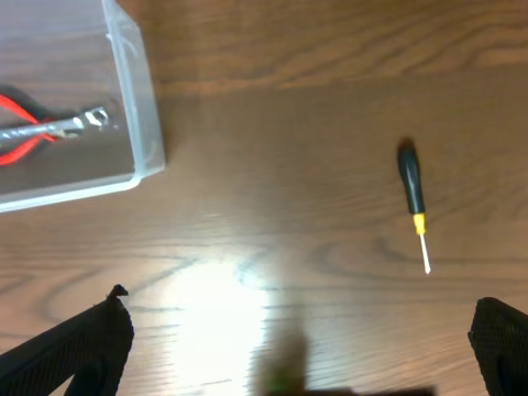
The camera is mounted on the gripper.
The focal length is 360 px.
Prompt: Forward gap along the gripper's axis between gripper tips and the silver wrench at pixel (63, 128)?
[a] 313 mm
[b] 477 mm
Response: [a] 313 mm

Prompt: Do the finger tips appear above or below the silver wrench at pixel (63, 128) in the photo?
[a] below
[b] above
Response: [a] below

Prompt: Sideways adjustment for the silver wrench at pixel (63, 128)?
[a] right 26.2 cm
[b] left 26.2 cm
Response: [b] left 26.2 cm

